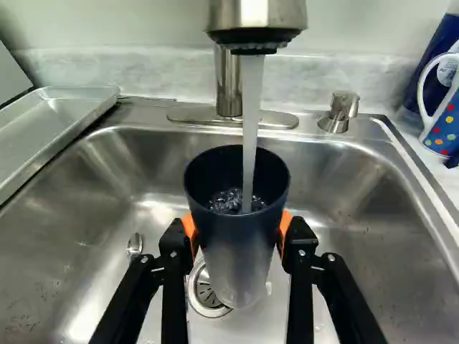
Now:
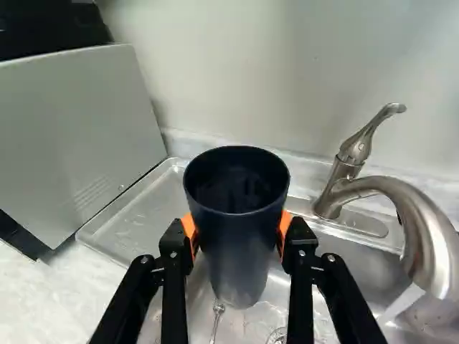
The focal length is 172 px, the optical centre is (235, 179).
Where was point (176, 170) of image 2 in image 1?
[53, 106]
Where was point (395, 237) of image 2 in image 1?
[307, 125]
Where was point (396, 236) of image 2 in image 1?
[308, 124]
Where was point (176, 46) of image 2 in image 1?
out of view
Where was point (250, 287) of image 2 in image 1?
moved
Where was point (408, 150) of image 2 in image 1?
[312, 15]
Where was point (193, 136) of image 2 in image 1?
[59, 50]
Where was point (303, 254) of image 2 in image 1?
on the gripper
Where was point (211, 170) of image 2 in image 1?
moved
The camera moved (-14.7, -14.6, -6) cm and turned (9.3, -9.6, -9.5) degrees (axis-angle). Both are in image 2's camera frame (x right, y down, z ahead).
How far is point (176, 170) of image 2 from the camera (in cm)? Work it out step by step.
In image 1: (53, 106)
Lens distortion: too large to triangulate
Depth ≈ 55.7 cm
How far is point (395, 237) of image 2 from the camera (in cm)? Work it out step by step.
In image 1: (307, 125)
Lens distortion: small
Corrected for the turn = (307, 125) rotated by (-9.3, 9.6, 9.5) degrees = (347, 166)
Parallax in y = 166 - 237 = -71 px
Pixels from centre = 166 - 179 = -13 px
Depth = (focal length · move down - pixels from centre · move ahead) / parallax = (172 · (-14.6) - (-13) · (-6)) / (-71) = (-2511.2 - 78) / (-71) = -2589.2 / (-71) = 36.5 cm
